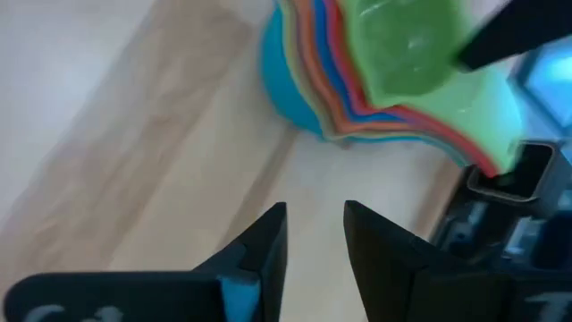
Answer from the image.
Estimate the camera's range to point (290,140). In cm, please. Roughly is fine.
Close to 17 cm.
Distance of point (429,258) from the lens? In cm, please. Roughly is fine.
6 cm.
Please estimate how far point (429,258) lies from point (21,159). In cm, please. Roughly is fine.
Around 16 cm, point to point.
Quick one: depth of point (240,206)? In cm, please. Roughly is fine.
Somewhere near 16 cm.
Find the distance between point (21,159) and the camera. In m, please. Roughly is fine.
It's 0.13 m away.
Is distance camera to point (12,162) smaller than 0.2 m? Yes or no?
yes
